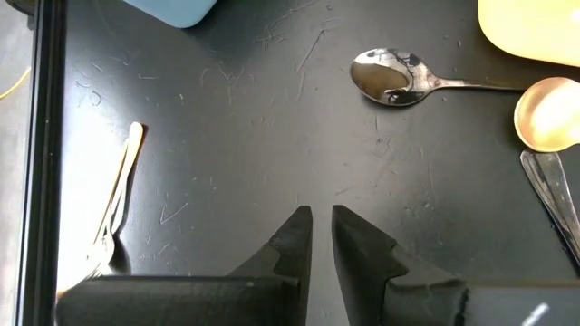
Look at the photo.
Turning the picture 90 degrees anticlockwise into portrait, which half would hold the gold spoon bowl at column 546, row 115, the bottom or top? Top.
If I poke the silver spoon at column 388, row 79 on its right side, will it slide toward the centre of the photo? Yes.
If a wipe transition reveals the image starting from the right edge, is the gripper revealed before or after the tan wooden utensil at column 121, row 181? Before.
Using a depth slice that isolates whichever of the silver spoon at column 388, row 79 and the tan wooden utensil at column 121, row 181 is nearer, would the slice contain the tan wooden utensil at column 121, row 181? No.
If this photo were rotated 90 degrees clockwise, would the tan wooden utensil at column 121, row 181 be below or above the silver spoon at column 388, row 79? Above.
